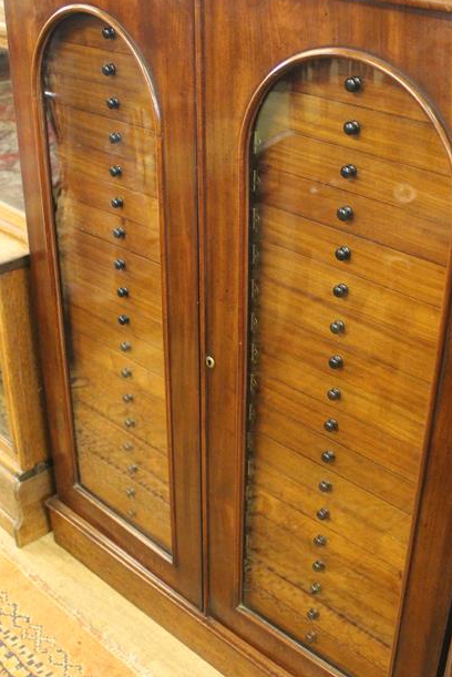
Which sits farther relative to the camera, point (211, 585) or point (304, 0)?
point (211, 585)

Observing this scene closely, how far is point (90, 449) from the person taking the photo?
6.45 ft

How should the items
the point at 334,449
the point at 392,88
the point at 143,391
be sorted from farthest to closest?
the point at 143,391, the point at 334,449, the point at 392,88

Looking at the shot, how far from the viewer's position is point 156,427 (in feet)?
5.71

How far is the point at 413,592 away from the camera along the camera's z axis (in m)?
1.33

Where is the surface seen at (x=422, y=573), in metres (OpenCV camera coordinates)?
(0.31, 0.38, 1.31)

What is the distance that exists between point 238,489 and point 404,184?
0.71 metres

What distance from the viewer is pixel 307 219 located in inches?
49.9

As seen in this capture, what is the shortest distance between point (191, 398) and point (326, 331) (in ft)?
1.27

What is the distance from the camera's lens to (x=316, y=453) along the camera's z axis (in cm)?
141

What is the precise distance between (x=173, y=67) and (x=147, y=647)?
1254 mm

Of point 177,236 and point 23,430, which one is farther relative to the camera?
point 23,430

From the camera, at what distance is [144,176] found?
59.6 inches

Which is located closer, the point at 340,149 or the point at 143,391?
the point at 340,149

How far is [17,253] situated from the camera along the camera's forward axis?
188cm

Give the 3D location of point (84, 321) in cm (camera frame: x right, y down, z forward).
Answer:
(-31, -4, 183)

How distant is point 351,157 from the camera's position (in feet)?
3.84

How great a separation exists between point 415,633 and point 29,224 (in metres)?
1.14

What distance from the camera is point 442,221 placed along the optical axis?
1.10 metres

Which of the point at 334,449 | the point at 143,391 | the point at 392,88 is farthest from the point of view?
the point at 143,391

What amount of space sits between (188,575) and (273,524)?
327 mm

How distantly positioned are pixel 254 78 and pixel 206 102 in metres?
0.11

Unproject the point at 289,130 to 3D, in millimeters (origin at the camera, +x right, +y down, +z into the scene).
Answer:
(96, -314, 1239)
